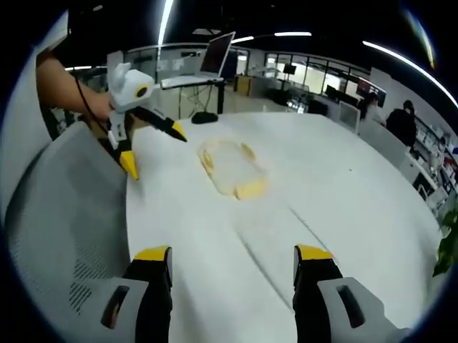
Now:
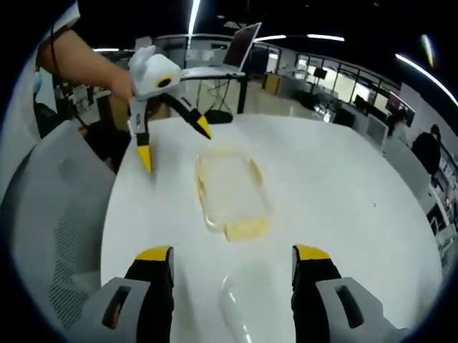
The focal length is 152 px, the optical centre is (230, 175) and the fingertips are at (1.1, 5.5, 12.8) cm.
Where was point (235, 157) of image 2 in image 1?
[228, 144]
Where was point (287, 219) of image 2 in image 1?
[280, 180]
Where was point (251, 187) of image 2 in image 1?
[247, 162]
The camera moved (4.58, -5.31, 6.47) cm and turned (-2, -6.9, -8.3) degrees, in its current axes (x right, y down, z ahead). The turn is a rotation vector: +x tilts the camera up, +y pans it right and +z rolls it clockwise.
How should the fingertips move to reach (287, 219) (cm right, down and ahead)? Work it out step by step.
In image 1: (280, 180)
Lens distortion: too large to triangulate
Estimated depth ≈ 22.6 cm
Right of the camera ≈ 9.1 cm
Down from the camera ≈ 7.1 cm
Offset = (right, down, depth) - fingertips = (9.1, 7.1, 22.6) - (1.1, 5.5, 12.8) = (8.0, 1.6, 9.8) cm
Would closing now pinch that exact spot? no
